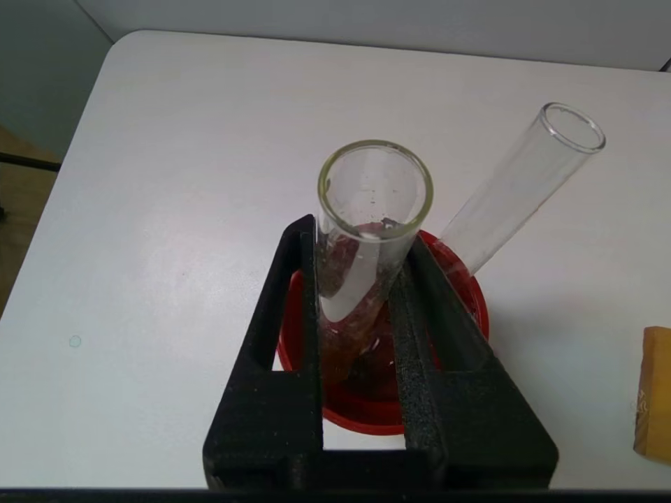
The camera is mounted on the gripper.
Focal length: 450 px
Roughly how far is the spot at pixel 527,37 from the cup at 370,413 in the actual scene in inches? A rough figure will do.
10
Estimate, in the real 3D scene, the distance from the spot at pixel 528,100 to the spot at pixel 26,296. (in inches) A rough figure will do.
14
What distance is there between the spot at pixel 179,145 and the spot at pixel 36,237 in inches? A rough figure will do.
5
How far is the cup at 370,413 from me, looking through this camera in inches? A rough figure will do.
7
